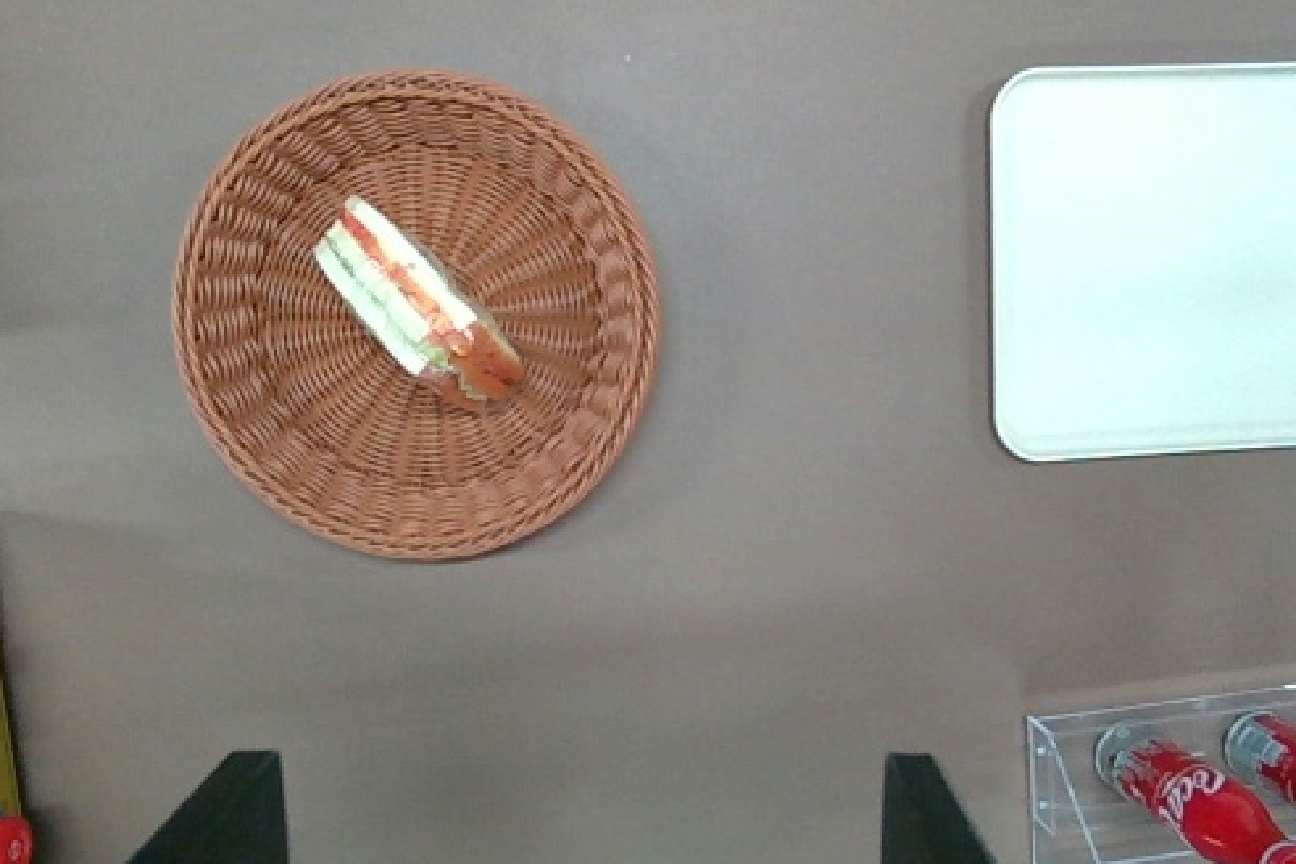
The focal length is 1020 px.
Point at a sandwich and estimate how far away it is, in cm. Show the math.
Location: (417, 296)
Endpoints: (379, 340), (446, 277)
Apparent span = √((446 - 379)² + (340 - 277)²) = 92 px
Actual span ≈ 5.3 cm
Depth = focal length × actual span / apparent span = 1020 × 5.3 / 92 = 58.8 cm
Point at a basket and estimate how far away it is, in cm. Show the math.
Location: (267, 433)
Endpoints: (172, 316), (659, 316)
Apparent span = 659 - 172 = 487 px
Actual span ≈ 29.2 cm
Depth = focal length × actual span / apparent span = 1020 × 29.2 / 487 = 61.2 cm
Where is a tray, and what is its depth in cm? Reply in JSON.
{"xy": [1252, 256], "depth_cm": 71.2}
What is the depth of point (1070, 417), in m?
0.714
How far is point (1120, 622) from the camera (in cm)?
73.6
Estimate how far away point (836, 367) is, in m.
0.698
